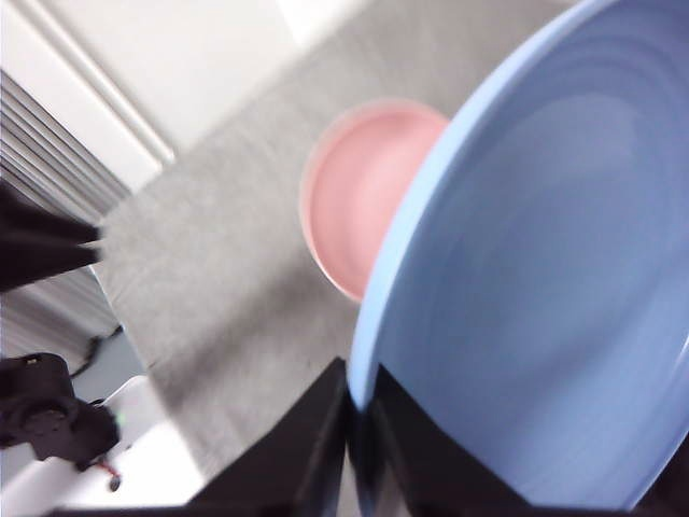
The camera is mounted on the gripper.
Between the blue plate @ (538, 303) and the surface at (466, 116), the distance is 4 inches.
Seen from the camera, the blue plate @ (538, 303) lies at a depth of 7 inches.
Of the pair the surface at (490, 223) and the surface at (55, 103), the one farther out is the surface at (55, 103).
Between the surface at (373, 181) and the surface at (466, 116), the one more in the foreground is the surface at (466, 116).
The z-distance from the camera to the surface at (191, 30) is 50 inches.
From where the picture was taken, the surface at (306, 245) is about 25 inches away.
The scene depth at the surface at (334, 304) is 22 inches.
